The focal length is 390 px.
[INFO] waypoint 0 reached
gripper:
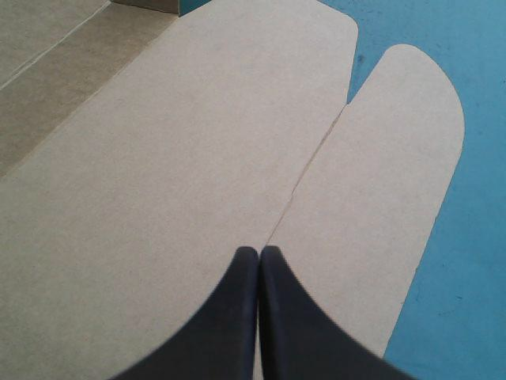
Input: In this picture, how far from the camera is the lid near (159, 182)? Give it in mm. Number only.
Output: 300
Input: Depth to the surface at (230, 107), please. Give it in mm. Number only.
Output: 343
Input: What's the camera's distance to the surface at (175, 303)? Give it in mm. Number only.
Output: 254
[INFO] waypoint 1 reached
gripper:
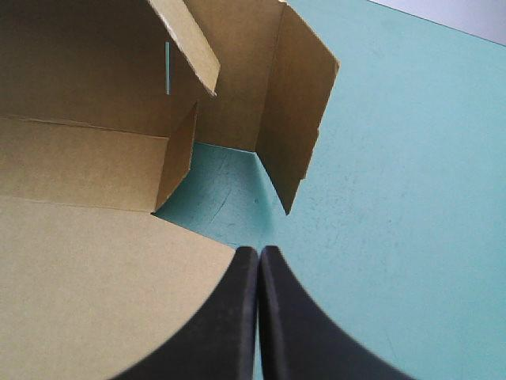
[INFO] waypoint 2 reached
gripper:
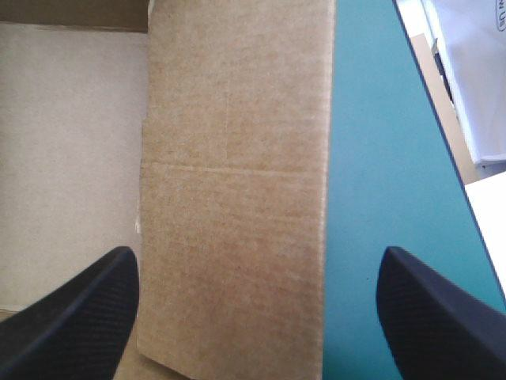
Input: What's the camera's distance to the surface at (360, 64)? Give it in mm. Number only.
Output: 264
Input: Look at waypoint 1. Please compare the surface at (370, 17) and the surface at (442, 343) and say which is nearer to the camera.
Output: surface at (442, 343)
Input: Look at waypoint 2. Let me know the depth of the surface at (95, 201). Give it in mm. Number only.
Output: 256
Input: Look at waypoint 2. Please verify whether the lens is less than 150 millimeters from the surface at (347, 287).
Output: No
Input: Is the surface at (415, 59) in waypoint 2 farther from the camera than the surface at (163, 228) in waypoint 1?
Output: No
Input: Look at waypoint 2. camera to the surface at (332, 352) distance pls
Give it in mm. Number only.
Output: 250
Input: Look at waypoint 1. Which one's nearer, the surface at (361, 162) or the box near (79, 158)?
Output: box near (79, 158)
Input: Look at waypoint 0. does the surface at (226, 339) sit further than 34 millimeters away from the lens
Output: Yes
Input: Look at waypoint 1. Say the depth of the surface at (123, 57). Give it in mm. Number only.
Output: 363
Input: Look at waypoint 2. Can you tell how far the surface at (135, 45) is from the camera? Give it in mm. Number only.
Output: 262
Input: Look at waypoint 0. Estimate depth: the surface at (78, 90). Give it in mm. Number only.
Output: 347
